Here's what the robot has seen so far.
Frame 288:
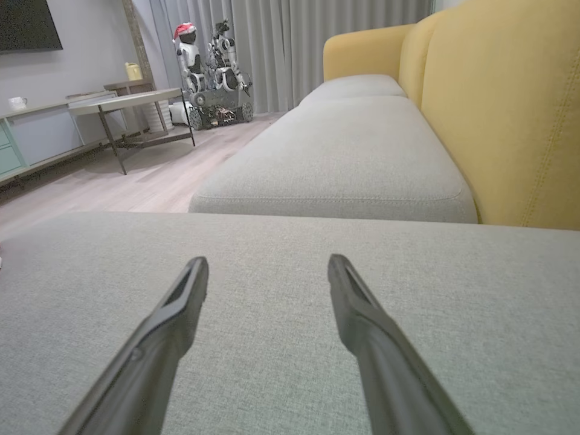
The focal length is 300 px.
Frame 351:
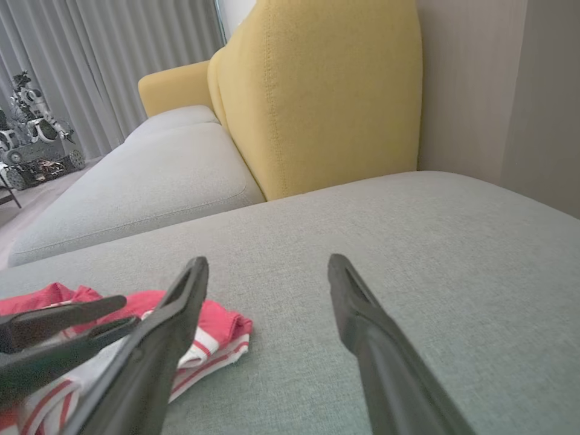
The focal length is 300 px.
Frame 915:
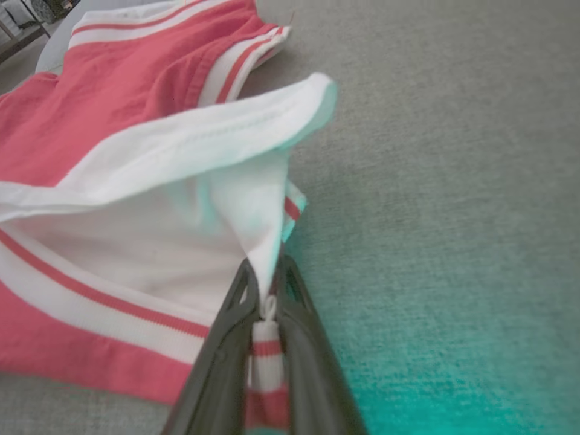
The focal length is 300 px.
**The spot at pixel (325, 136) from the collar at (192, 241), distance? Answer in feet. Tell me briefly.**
They're about 0.2 feet apart.

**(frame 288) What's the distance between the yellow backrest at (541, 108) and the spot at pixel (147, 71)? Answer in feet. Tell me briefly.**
Straight line: 11.4 feet.

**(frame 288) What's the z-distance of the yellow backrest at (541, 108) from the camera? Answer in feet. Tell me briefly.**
The camera is 1.3 feet from the yellow backrest at (541, 108).

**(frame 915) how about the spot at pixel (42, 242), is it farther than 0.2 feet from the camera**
yes

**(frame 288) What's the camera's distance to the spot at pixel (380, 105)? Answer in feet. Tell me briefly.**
About 3.8 feet.

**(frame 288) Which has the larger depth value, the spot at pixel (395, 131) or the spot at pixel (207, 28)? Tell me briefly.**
The more distant is the spot at pixel (207, 28).

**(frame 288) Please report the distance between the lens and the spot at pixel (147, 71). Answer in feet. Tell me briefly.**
10.0 feet, roughly.

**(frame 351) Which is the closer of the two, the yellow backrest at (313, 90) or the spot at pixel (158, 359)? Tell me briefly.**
Pretty sure it's the spot at pixel (158, 359).

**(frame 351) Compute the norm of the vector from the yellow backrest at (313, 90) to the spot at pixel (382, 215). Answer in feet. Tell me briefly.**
roughly 0.9 feet

